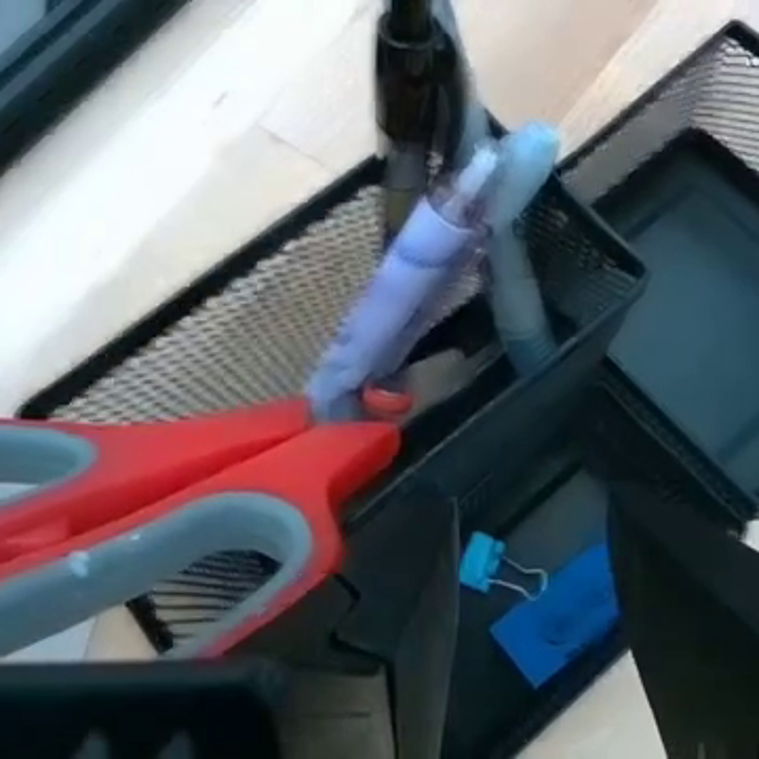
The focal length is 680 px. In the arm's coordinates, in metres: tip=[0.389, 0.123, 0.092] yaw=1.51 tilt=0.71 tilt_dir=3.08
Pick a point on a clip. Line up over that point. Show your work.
Clip: at (479, 561)
Where the gripper would land: (502, 565)
Error right in the image: about -0.007 m
Error up in the image: about 0.002 m
Image right, in the arm's axes = (cos(yaw), sin(yaw)) = (cos(1.51), sin(1.51)) = (0.061, 0.998)
Image up, in the arm's axes = (-sin(yaw), cos(yaw)) = (-0.998, 0.061)
Move = error right * image right + error up * image up = -0.007 * (0.061, 0.998) + 0.002 * (-0.998, 0.061) = (-0.002, -0.007) m
New position = tip + move = (0.389, 0.123) + (-0.002, -0.007) = (0.387, 0.116) m
Length of the move = sqrt((-0.002)^2 + (-0.007)^2) = 0.007 m
Lined up before the move (within 0.02 m)? 0.007 < 0.02, so yes
